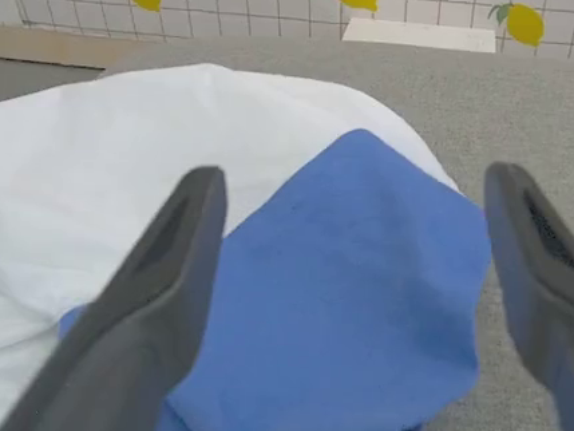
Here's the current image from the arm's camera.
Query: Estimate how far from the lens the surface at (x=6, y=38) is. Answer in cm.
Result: 117.6 cm
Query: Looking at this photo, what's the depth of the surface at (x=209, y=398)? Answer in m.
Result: 0.203 m
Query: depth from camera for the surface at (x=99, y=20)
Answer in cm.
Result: 110.0 cm
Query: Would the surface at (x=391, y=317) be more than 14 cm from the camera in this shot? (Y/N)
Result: Y
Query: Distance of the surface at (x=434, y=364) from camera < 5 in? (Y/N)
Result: N
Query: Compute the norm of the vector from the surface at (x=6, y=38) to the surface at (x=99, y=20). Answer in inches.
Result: 7.9 in
